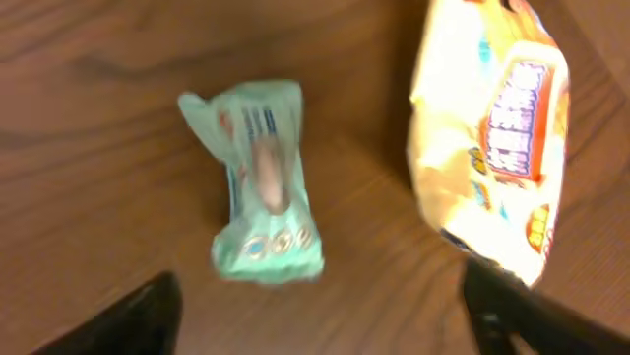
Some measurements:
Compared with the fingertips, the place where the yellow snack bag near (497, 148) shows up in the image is higher.
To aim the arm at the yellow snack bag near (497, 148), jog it 12.0cm to the right and 0.2cm up.
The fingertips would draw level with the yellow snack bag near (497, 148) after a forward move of 12.4cm.
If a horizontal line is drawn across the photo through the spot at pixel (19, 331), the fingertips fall above it.
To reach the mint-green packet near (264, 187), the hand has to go left.
